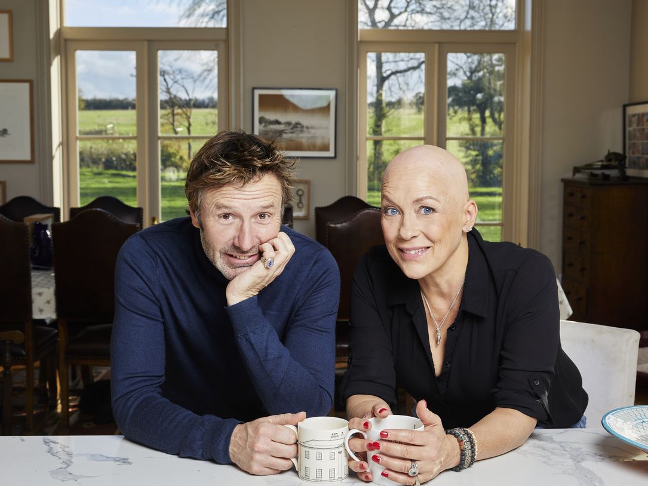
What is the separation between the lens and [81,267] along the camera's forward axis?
3.59 metres

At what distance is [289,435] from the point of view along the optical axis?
1.29 metres

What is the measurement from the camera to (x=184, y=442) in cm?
135

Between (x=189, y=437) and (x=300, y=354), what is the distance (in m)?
0.35

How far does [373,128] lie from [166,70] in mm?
1757

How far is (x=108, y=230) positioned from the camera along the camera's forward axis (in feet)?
11.8

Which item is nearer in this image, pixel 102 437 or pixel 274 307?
pixel 102 437

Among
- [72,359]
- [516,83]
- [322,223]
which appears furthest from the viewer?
[516,83]

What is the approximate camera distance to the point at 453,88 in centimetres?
613

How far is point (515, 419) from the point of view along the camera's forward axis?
1.44m

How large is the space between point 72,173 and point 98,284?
277 centimetres

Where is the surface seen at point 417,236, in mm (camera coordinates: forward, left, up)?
(1566, -197, 14)

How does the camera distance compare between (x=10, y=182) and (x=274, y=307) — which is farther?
(x=10, y=182)

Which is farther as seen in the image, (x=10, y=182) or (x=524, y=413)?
(x=10, y=182)

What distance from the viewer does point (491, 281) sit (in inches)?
66.7

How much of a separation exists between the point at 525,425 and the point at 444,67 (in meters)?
5.02

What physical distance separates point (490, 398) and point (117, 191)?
196 inches

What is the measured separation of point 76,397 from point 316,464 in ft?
11.0

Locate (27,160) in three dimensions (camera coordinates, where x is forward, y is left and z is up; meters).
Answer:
(5.88, 2.35, 0.65)

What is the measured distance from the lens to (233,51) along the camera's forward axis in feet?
19.2

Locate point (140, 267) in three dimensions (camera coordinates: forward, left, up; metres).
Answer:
(1.68, 0.41, -0.06)

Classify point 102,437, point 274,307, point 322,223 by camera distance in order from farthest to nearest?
1. point 322,223
2. point 274,307
3. point 102,437

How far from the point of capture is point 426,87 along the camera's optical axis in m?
6.11
